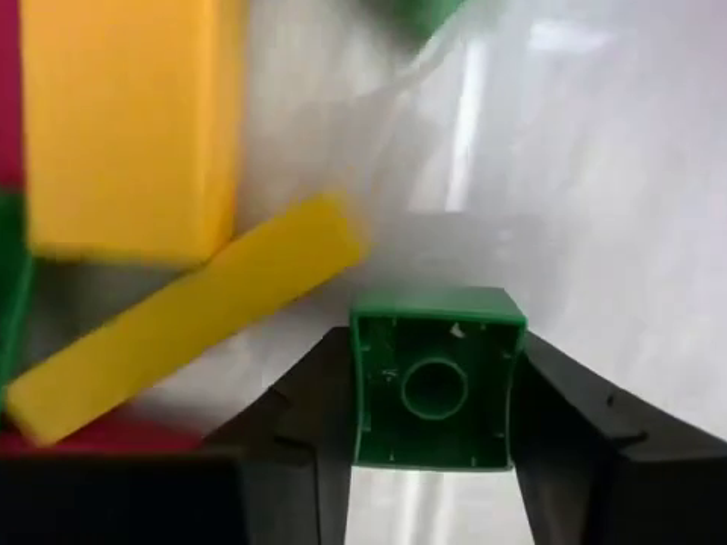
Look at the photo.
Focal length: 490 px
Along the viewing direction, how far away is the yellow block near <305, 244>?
0.094 meters
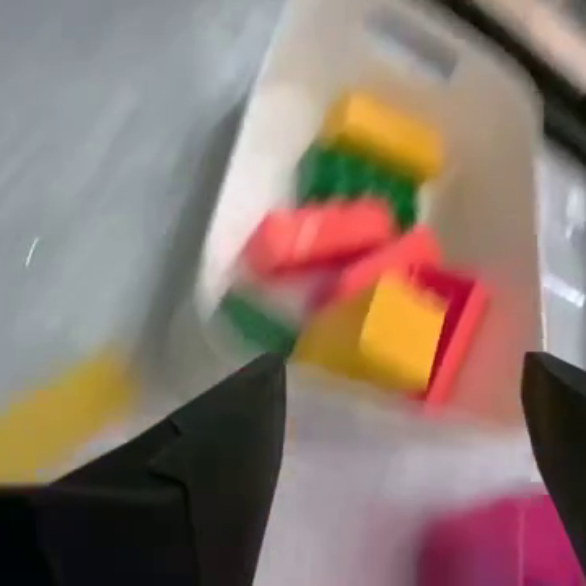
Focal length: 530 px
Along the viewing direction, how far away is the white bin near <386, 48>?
0.274 meters
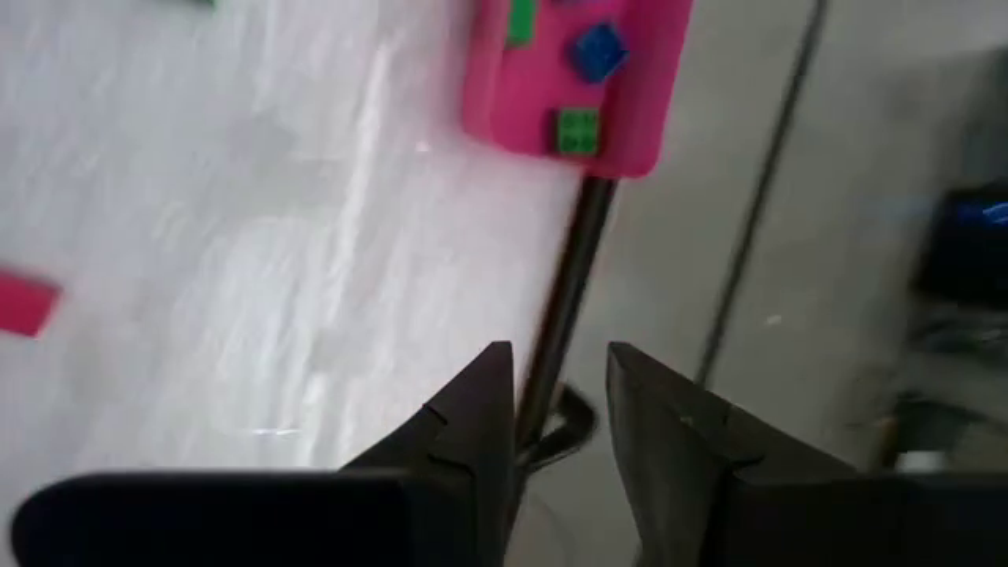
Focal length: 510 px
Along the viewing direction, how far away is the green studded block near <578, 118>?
0.359 meters
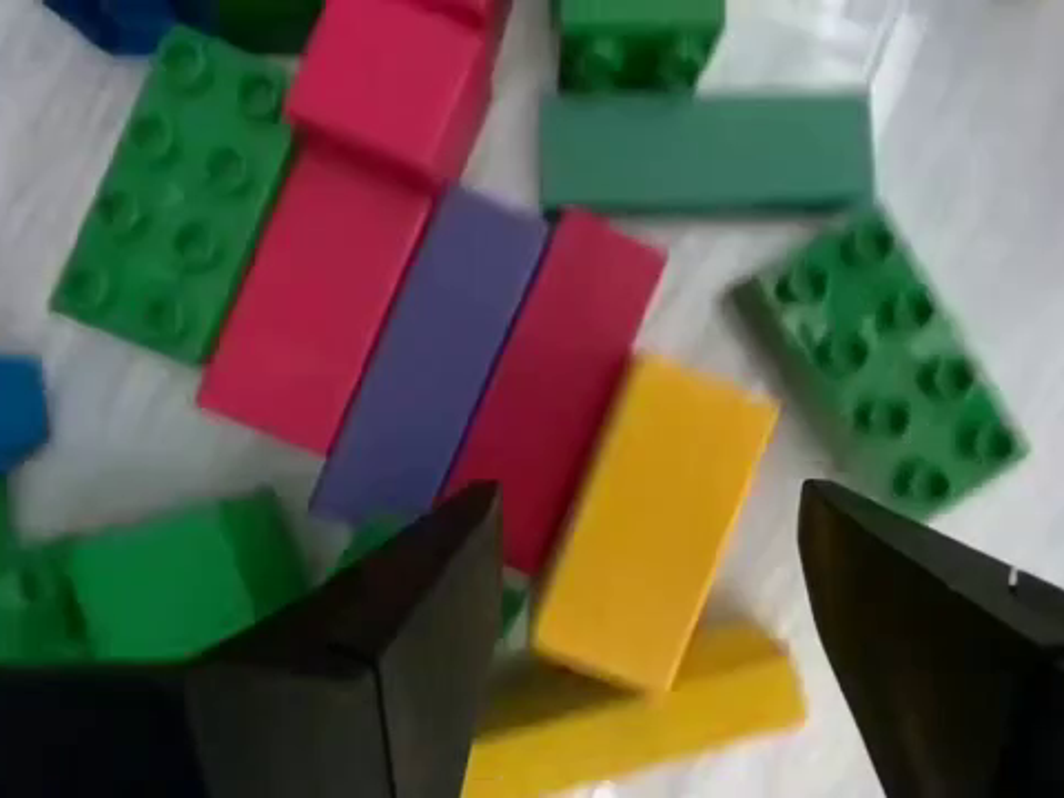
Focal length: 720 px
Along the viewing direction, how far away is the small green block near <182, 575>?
0.135 meters
